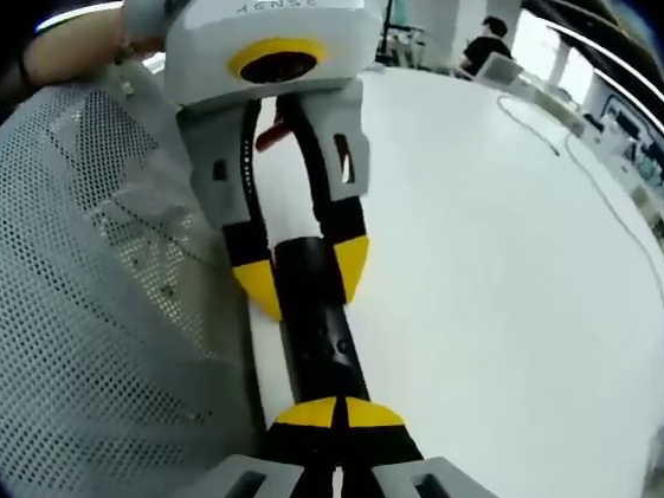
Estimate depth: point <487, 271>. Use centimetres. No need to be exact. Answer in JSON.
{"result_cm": 18}
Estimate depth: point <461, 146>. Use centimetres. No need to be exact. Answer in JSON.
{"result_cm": 31}
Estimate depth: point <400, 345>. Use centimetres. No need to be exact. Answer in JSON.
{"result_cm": 15}
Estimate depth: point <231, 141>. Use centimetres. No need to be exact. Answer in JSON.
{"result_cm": 10}
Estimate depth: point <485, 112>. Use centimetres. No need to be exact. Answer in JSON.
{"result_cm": 43}
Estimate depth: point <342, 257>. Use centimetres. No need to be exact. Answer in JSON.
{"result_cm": 14}
